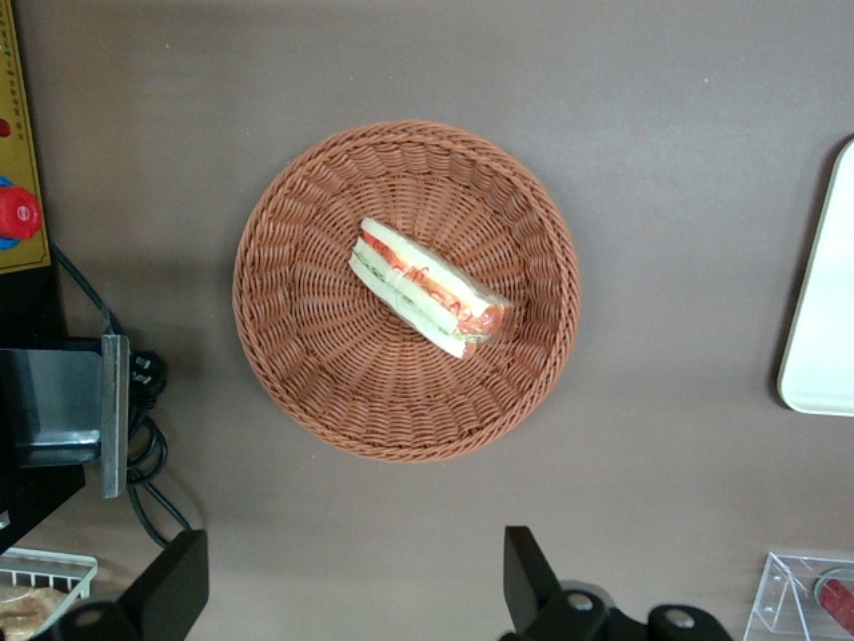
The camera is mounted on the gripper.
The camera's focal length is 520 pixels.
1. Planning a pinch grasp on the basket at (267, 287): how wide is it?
29.1 cm
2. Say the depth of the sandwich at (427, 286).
38.8 cm
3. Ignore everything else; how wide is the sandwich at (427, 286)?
5.4 cm
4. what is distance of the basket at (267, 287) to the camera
45.7 cm
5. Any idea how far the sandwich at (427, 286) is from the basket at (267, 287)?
15.8 cm
